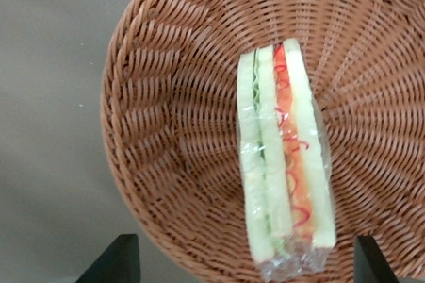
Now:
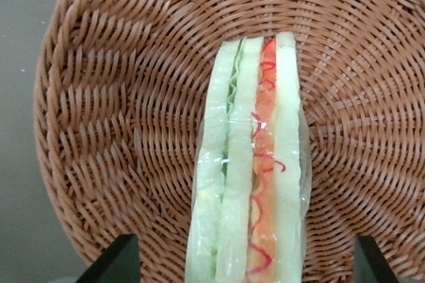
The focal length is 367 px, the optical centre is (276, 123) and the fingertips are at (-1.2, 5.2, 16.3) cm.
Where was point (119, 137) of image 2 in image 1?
[168, 146]
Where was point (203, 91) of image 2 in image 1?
[230, 97]
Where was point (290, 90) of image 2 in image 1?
[302, 84]
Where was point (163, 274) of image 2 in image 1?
[223, 250]
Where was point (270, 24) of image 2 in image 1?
[276, 33]
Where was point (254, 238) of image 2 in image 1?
[294, 201]
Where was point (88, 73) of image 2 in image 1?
[138, 98]
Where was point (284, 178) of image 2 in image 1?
[309, 153]
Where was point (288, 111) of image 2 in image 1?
[303, 102]
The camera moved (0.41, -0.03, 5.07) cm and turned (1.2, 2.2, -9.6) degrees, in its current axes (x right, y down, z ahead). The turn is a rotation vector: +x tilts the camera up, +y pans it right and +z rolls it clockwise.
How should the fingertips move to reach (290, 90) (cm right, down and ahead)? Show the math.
Match in image 1: (302, 84)
Lens distortion: small
Corrected for the turn = (302, 84) rotated by (-1.2, -2.2, 9.6) degrees = (293, 95)
Disparity in y = 95 - 90 = 5 px, too small to triangulate
Depth: about 19.2 cm
Right of the camera = (x - centre x) * depth / focal length = (290 - 276) * 19.2 / 367 = 0.7 cm
Down from the camera = (y - centre y) * depth / focal length = (90 - 123) * 19.2 / 367 = -1.7 cm
From the fingertips = (right, down, depth) - fingertips = (0.7, -1.7, 19.2) - (-1.2, 5.2, 16.3) = (1.9, -6.9, 2.9) cm
Would the fingertips close on that exact spot? no
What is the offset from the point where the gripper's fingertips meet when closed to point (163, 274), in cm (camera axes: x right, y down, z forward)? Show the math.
Match in image 1: (223, 250)
Lens distortion: small
Corrected for the turn = (223, 250) rotated by (-1.2, -2.2, 9.6) degrees = (187, 248)
Disparity in y = 248 - 274 = -26 px
Pixels from centre = 248 - 123 = 125 px
Depth = (focal length * move down - pixels from centre * move ahead) / disparity = (367 * (-0.03) - 125 * 5.07) / (-26) = (-11.01 - 633.75) / (-26) = -644.76 / (-26) = 24.8 cm
Right of the camera = (x - centre x) * depth / focal length = (163 - 276) * 24.8 / 367 = -7.6 cm
Down from the camera = (y - centre y) * depth / focal length = (274 - 123) * 24.8 / 367 = 10.2 cm
From the fingertips = (right, down, depth) - fingertips = (-7.6, 10.2, 24.8) - (-1.2, 5.2, 16.3) = (-6.4, 5.0, 8.5) cm
Would the fingertips close on that exact spot? no
